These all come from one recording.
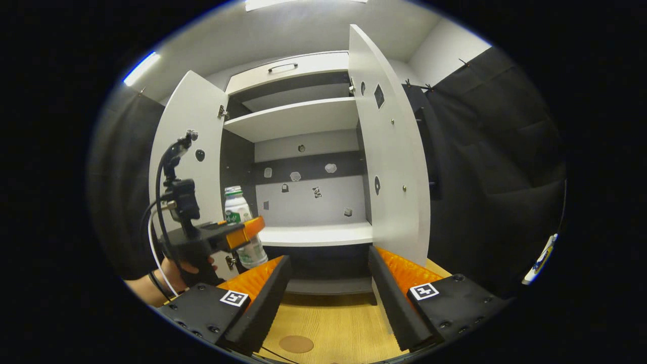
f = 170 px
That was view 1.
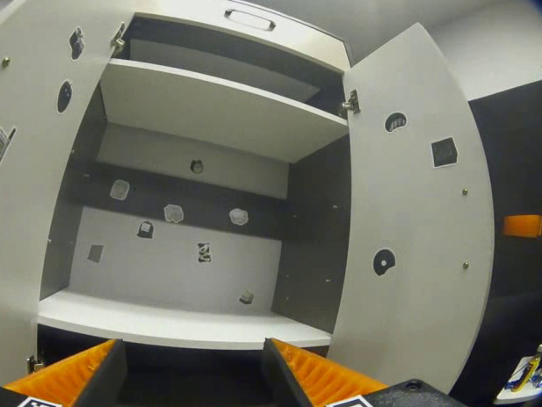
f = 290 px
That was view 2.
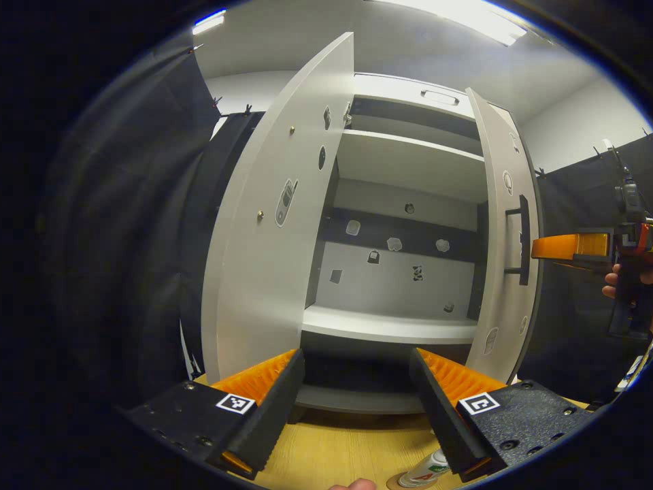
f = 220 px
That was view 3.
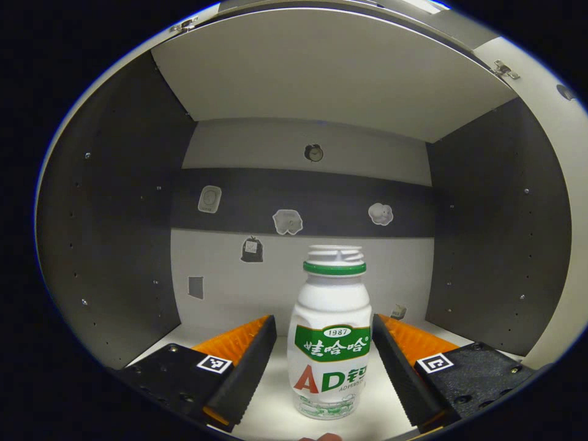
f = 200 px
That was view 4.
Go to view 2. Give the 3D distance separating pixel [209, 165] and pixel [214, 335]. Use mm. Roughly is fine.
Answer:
Somewhere around 446 millimetres.
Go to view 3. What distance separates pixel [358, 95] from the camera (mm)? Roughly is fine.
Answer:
It's roughly 442 millimetres from the lens.
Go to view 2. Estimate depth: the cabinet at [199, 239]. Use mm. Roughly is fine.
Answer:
I'd estimate 630 millimetres.
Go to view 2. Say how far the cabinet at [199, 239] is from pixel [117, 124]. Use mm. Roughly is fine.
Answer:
Approximately 375 millimetres.
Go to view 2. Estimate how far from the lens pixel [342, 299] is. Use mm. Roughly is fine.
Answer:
Close to 458 millimetres.
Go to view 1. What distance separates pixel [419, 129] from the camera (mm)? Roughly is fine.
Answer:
That's 874 millimetres.
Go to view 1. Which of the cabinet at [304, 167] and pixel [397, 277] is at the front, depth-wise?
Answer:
Pixel [397, 277].
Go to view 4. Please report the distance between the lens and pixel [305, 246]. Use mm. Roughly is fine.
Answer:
Pixel [305, 246] sits about 303 millimetres away.
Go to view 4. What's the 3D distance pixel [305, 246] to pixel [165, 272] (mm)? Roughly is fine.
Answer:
Roughly 247 millimetres in a straight line.
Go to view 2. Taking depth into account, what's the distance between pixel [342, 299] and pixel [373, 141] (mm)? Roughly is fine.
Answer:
316 millimetres or so.
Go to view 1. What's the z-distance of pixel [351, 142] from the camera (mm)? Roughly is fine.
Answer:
Approximately 707 millimetres.
